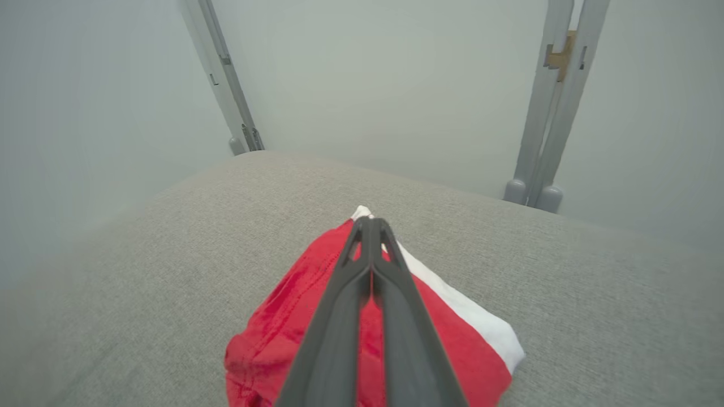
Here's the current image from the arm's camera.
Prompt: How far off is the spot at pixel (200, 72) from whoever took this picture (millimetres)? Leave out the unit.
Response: 899

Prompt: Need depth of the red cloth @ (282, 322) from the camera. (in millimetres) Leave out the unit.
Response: 185

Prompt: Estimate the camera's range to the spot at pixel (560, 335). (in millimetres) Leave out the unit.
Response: 204

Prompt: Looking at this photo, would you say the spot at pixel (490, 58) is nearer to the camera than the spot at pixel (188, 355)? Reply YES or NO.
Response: NO

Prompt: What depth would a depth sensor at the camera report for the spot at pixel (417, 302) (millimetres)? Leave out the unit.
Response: 69

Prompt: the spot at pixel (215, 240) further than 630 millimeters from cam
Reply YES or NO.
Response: NO

